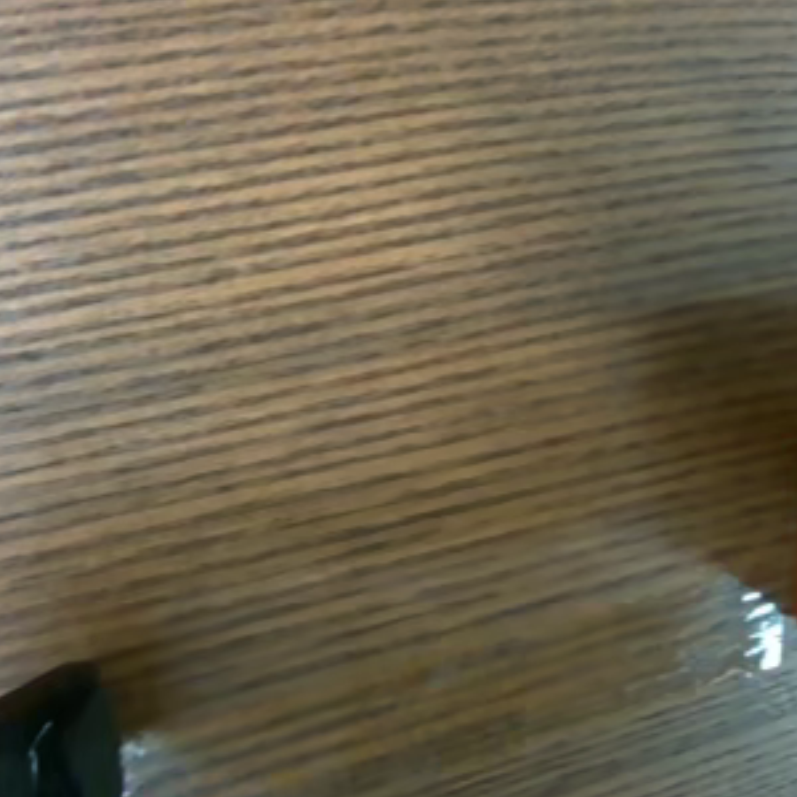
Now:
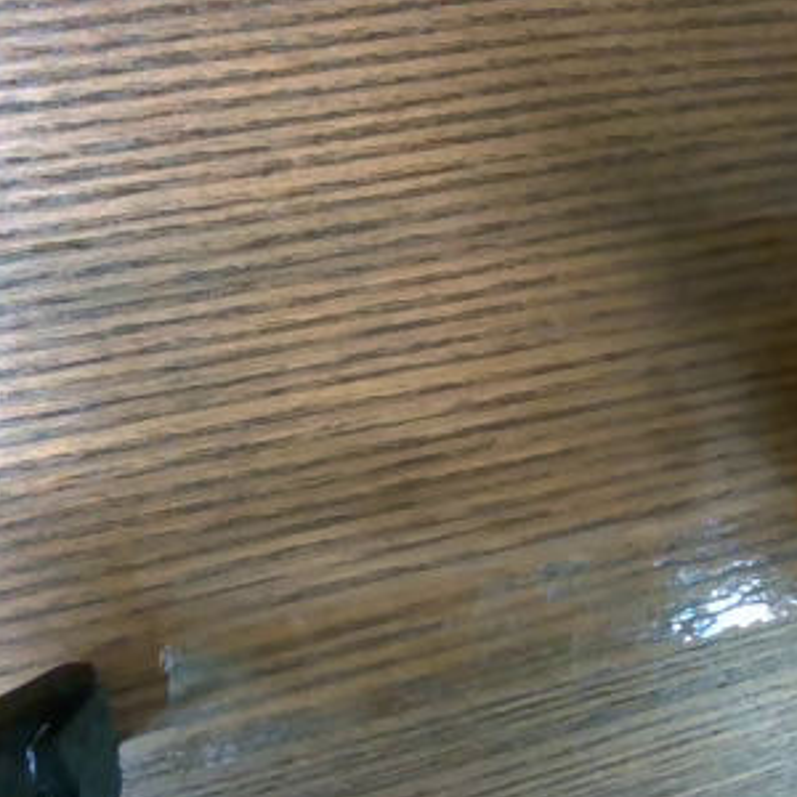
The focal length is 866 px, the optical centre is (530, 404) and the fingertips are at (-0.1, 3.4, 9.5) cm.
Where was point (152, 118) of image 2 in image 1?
[100, 234]
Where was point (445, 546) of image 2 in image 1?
[397, 629]
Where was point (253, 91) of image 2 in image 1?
[198, 205]
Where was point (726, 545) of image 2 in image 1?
[673, 617]
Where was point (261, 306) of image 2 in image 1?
[210, 407]
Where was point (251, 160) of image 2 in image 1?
[197, 270]
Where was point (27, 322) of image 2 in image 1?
out of view
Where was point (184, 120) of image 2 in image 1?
[131, 235]
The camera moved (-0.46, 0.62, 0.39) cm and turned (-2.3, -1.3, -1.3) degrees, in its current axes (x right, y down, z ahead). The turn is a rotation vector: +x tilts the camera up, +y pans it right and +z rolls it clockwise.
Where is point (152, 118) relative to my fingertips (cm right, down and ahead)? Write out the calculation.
Match in image 1: (100, 234)
Lens distortion: small
Corrected for the turn = (100, 234) rotated by (2.3, 1.3, 1.3) degrees = (125, 190)
Parallax in y = 190 - 118 = 72 px
Pixels from centre = 190 - 404 = -214 px
Depth = (focal length * move down - pixels from centre * move ahead) / parallax = (866 * 0.62 - (-214) * 0.39) / 72 = (536.92 - (-83.46)) / 72 = 620.38 / 72 = 8.6 cm
Right of the camera = (x - centre x) * depth / focal length = (152 - 530) * 8.6 / 866 = -3.8 cm
Down from the camera = (y - centre y) * depth / focal length = (118 - 404) * 8.6 / 866 = -2.8 cm
Offset = (right, down, depth) - fingertips = (-3.8, -2.8, 8.6) - (-0.1, 3.4, 9.5) = (-3.7, -6.2, -0.9) cm
Is that point where the fingertips would close? no
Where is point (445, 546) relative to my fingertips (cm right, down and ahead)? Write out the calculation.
Match in image 1: (397, 629)
Lens distortion: small
Corrected for the turn = (397, 629) rotated by (2.3, 1.3, 1.3) degrees = (414, 589)
Parallax in y = 589 - 546 = 43 px
Pixels from centre = 589 - 404 = 185 px
Depth = (focal length * move down - pixels from centre * move ahead) / parallax = (866 * 0.62 - 185 * 0.39) / 43 = (536.92 - 72.15) / 43 = 464.77 / 43 = 10.8 cm
Right of the camera = (x - centre x) * depth / focal length = (445 - 530) * 10.8 / 866 = -1.1 cm
Down from the camera = (y - centre y) * depth / focal length = (546 - 404) * 10.8 / 866 = 1.8 cm
Offset = (right, down, depth) - fingertips = (-1.1, 1.8, 10.8) - (-0.1, 3.4, 9.5) = (-1.0, -1.6, 1.3) cm
Is that point where the fingertips would close? no
